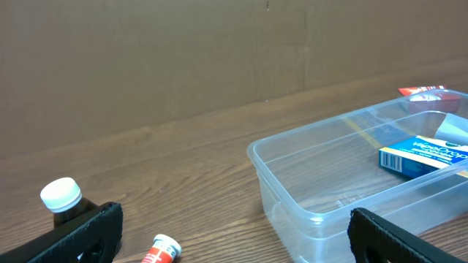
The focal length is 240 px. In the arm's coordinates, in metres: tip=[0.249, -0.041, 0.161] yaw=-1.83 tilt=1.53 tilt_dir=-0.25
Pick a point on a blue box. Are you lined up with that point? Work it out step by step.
Blue box: pixel (423, 155)
Going straight down, the gripper lands: below the picture
Gap right in the picture ≈ 0.240 m
Gap up in the picture ≈ 0.196 m
Picture right, in the arm's axes = (cos(yaw), sin(yaw)) = (cos(-1.83), sin(-1.83)) = (-0.256, -0.967)
Picture up, in the arm's axes = (-sin(yaw), cos(yaw)) = (0.967, -0.256)
Move = gap right · picture right + gap up · picture up = 0.240 · (-0.256, -0.967) + 0.196 · (0.967, -0.256) = (0.128, -0.282) m
New position = tip + move = (0.249, -0.041) + (0.128, -0.282) = (0.377, -0.323) m
Length of the move = √(0.128² + (-0.282)²) = 0.310 m
Lined up (within 0.02 m)? 0.310 ≥ 0.02, so no
